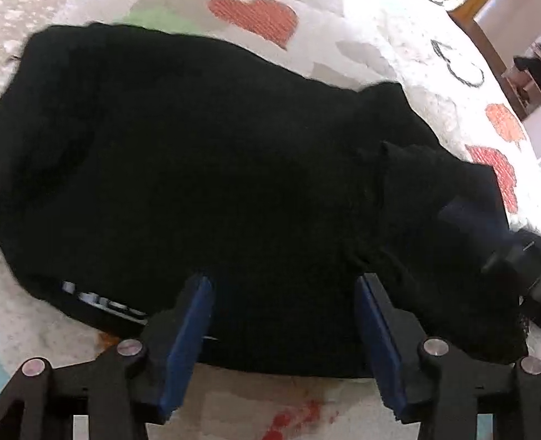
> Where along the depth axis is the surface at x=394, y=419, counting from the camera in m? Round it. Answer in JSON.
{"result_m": 0.16}
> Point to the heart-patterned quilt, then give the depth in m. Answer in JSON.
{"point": [244, 12], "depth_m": 0.29}
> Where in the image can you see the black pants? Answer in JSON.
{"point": [211, 184]}
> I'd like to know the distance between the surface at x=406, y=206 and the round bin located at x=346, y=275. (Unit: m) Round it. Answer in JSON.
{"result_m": null}
